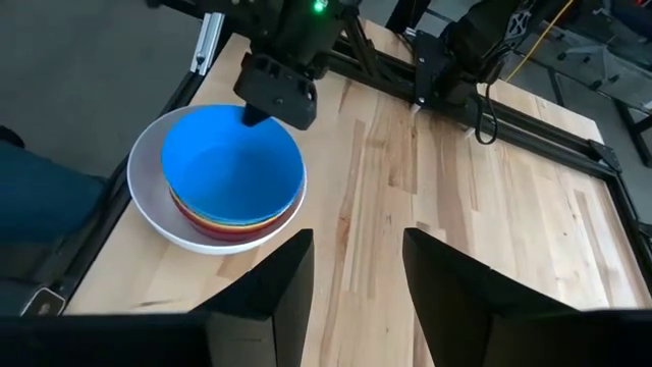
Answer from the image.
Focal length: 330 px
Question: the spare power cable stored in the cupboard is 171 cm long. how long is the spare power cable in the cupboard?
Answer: the spare power cable is 171 cm long.

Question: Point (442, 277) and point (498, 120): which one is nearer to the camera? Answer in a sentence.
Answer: Pretty sure it's point (442, 277).

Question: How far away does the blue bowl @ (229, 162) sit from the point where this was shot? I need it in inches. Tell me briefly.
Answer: Depth: 13.0 inches.

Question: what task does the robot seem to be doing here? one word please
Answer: stacking

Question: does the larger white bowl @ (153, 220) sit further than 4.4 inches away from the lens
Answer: Yes.

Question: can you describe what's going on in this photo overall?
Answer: a light wooden tabletop with a black metal frame around its edges is seen from above, with a stack of colourful bowls on its left side. a black robot arm reaches in over the bowls, and two dark gripper fingers poke in from the bottom. the floor around the table is grey, and part of someone's blue-clad leg seems to show at the left.

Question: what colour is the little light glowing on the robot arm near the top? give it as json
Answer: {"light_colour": "green"}

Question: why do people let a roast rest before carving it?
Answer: resting lets the juices settle back into the meat so fewer run out when it's cut.

